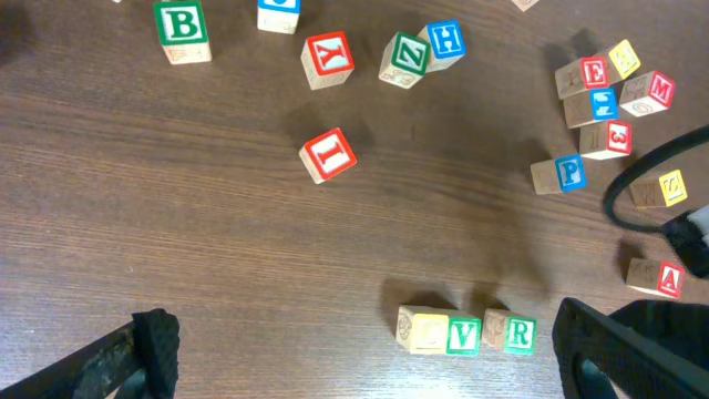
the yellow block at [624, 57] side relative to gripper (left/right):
right
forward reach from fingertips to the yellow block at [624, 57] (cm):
31
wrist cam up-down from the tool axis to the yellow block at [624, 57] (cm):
4 up
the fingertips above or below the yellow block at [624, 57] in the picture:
below
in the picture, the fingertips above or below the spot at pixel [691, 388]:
above
